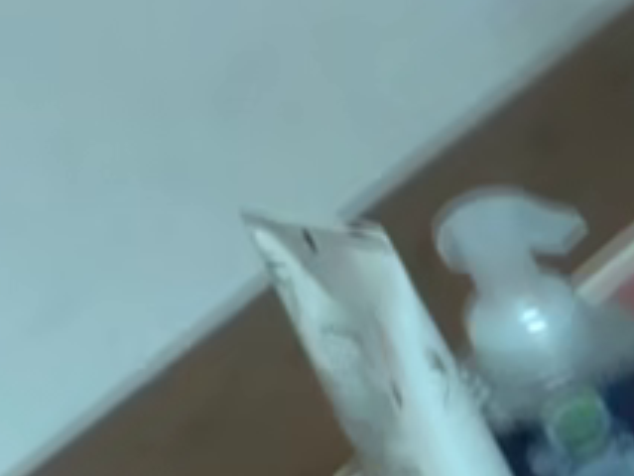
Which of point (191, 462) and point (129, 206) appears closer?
point (191, 462)

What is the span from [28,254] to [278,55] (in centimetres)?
22.8

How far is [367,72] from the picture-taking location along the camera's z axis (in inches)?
29.53

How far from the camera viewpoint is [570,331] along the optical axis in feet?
1.17

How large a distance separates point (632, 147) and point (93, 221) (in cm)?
36.5

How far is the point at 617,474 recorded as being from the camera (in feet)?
1.23

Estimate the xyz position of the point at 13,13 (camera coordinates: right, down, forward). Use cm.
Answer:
(-19.2, -14.1, 60.4)

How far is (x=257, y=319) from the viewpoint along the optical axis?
704mm

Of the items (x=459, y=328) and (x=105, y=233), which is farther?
(x=105, y=233)

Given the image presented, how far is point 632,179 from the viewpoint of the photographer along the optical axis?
2.132ft

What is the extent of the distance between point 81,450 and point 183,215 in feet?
0.60

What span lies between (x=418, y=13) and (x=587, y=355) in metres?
0.46

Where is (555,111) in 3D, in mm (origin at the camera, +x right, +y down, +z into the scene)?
(177, -94, 774)

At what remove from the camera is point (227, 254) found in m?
0.72

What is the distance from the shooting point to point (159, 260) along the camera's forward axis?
0.69 metres

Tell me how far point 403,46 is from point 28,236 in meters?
0.32

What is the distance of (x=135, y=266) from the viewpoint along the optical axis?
2.231 feet

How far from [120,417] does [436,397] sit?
41.6cm

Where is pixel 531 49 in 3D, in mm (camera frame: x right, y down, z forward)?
(169, -151, 829)

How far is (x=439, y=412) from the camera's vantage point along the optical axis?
30.7 centimetres
